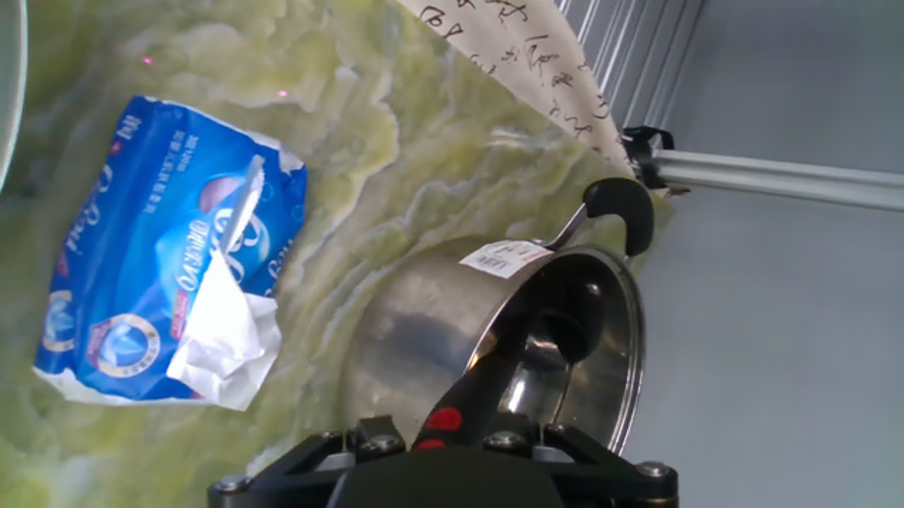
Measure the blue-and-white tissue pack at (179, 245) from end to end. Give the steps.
True size ≈ 14.2 cm
Edge pixels: (146, 403), (207, 115)
Apparent size = sqrt((207 - 146)^2 + (403 - 115)^2) = 294 px
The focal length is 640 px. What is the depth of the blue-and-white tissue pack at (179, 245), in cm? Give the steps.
Distance = focal length * true size / apparent size = 640 * 14.2 / 294 = 30.9 cm
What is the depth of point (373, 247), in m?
0.455
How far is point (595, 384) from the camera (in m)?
0.545
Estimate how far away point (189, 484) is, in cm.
38.5
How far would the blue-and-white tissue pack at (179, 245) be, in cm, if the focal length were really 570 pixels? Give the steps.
Distance = focal length * true size / apparent size = 570 * 14.2 / 294 = 27.5 cm
